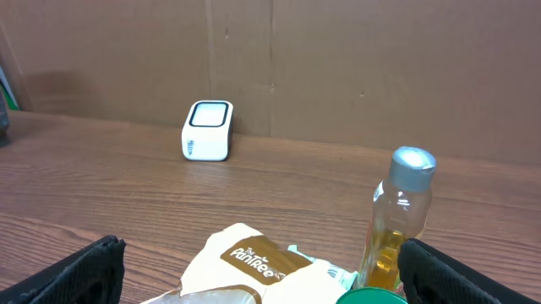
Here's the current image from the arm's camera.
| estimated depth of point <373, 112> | 57.4 cm. |
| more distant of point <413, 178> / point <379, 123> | Point <379, 123>. |
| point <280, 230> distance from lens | 36.6 cm. |
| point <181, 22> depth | 60.4 cm. |
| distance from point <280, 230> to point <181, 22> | 50.3 cm. |
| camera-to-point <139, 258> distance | 32.1 cm. |
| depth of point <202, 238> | 35.2 cm. |
